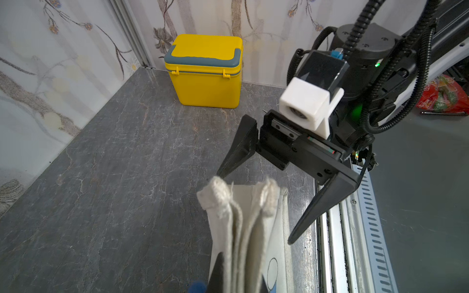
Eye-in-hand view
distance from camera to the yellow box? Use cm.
43.7 cm.
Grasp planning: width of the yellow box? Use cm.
20.0 cm.
